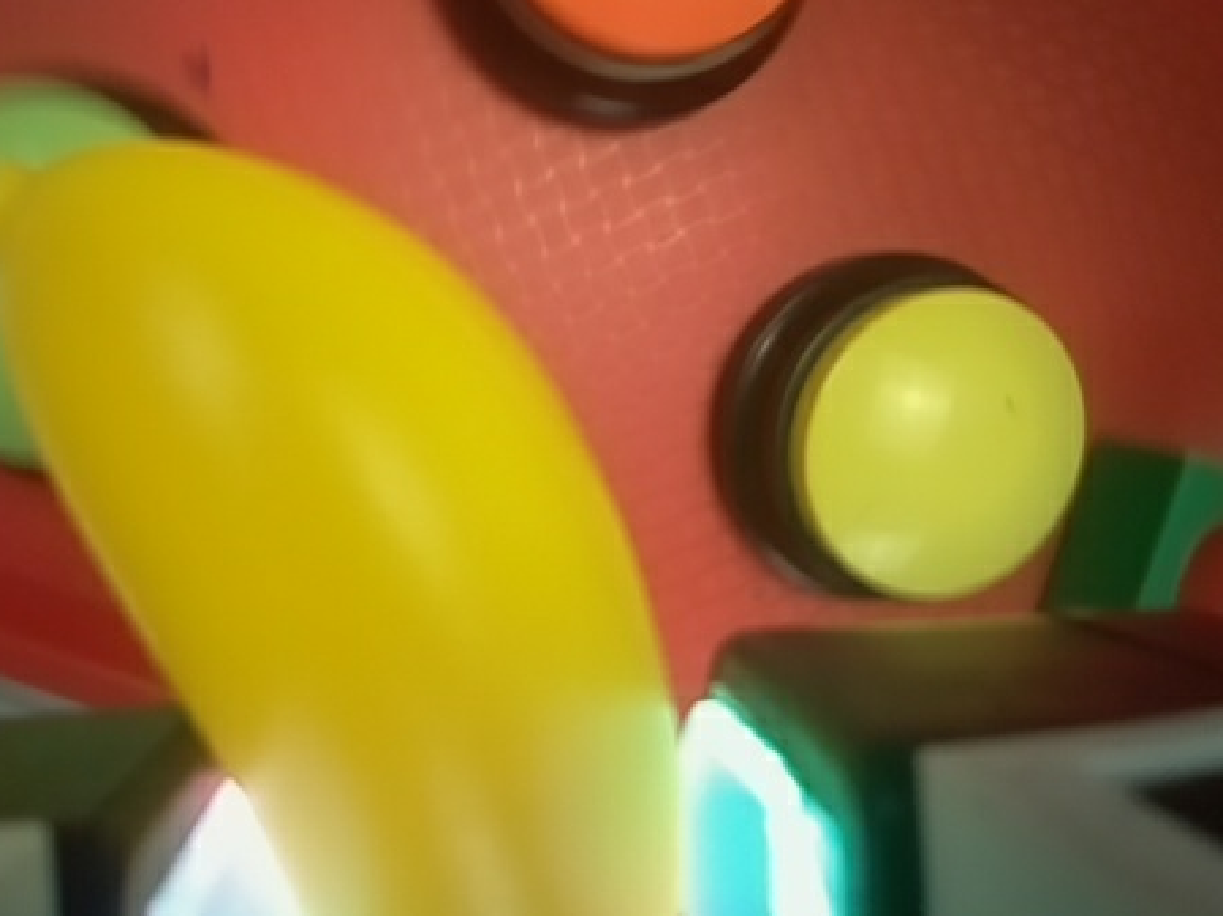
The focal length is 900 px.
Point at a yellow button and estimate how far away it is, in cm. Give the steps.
Pixel: (936, 455)
Endpoints: (831, 550), (1050, 331)
Apparent size = sqrt((1050 - 831)**2 + (550 - 331)**2) = 310 px
Actual size ~ 6.7 cm
Distance from the camera = focal length * actual size / apparent size = 900 * 6.7 / 310 = 19.5 cm
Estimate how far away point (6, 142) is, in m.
0.153
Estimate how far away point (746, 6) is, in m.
0.173
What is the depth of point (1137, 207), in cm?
22.7
